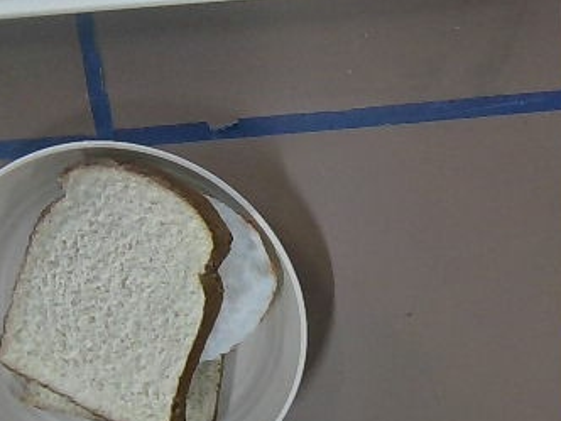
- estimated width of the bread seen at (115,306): 10.2 cm
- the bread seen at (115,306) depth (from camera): 38.9 cm
